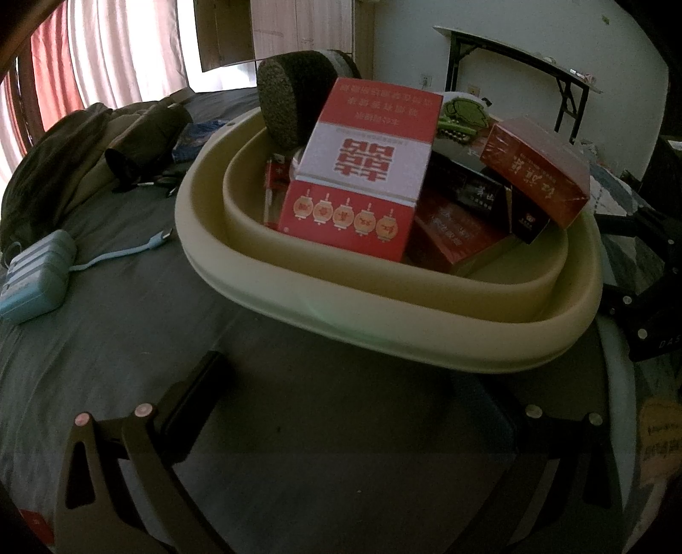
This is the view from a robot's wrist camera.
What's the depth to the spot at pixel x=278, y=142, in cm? about 16.6 centimeters
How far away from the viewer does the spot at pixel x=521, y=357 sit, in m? about 0.061 meters
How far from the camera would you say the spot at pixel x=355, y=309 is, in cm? about 7.2 centimeters
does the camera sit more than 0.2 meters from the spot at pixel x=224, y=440 no
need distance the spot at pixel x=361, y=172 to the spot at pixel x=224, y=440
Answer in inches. about 4.9 inches
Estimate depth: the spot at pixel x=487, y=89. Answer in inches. about 51.3 inches
